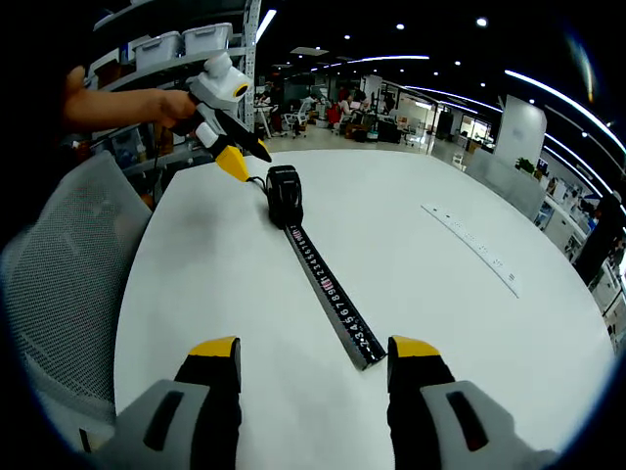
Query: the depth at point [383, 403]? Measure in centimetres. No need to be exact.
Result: 14 centimetres.
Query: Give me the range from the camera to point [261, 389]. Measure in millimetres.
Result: 143 millimetres.
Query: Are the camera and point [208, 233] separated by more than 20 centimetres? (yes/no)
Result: Yes.
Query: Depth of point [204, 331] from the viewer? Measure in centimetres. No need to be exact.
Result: 18 centimetres.
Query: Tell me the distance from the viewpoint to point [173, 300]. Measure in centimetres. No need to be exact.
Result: 20 centimetres.
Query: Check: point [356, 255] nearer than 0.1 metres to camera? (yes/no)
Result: No.
